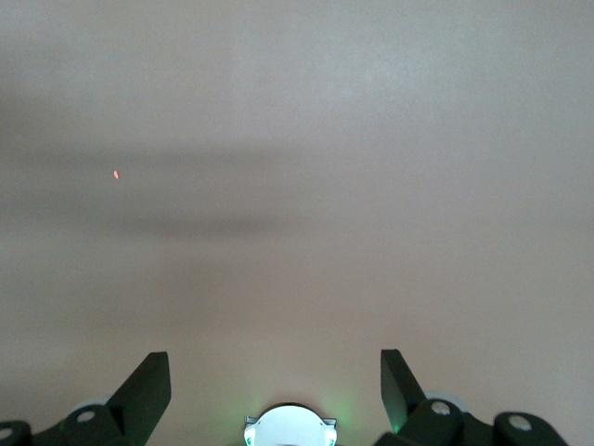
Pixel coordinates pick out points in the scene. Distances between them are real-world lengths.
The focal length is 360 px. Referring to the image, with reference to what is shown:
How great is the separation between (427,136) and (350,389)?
495mm

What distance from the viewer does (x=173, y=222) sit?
601 millimetres

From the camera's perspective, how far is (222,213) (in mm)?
595

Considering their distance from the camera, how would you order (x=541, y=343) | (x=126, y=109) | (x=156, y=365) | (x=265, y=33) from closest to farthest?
(x=156, y=365), (x=265, y=33), (x=126, y=109), (x=541, y=343)

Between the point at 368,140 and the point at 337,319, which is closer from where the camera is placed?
the point at 368,140

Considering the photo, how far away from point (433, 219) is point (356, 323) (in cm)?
23.2

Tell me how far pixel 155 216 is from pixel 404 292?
44.7cm

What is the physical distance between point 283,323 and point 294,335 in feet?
0.108

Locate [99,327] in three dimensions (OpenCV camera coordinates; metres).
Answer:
(-0.375, 0.193, 0.669)

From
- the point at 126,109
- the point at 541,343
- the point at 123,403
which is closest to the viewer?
the point at 123,403

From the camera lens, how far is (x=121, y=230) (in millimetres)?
607

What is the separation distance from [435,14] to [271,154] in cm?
30.5

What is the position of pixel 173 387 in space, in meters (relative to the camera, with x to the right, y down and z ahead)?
(-0.251, 0.325, 0.709)

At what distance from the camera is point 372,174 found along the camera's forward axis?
1.870 feet

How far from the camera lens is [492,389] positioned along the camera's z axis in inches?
27.48

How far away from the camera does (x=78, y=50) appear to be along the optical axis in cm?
52.0

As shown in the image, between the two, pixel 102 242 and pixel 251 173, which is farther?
pixel 102 242

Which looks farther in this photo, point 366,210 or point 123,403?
point 366,210

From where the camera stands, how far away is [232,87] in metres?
0.533

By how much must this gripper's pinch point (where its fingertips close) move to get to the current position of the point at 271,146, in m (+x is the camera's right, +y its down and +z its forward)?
(-0.033, -0.181, 0.395)

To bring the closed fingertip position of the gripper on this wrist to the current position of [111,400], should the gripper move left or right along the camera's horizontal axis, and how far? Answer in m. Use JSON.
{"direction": "left", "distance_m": 0.049}

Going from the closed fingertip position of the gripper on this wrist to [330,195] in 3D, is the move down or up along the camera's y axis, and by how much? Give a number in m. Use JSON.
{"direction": "up", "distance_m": 0.106}

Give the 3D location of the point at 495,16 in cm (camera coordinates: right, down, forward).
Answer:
(27.3, -29.0, 49.6)

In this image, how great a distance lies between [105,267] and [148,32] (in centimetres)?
39.1

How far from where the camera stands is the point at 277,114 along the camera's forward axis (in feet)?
1.786

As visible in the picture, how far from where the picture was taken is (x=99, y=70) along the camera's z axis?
1.733 ft

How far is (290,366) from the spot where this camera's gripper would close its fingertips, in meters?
0.568
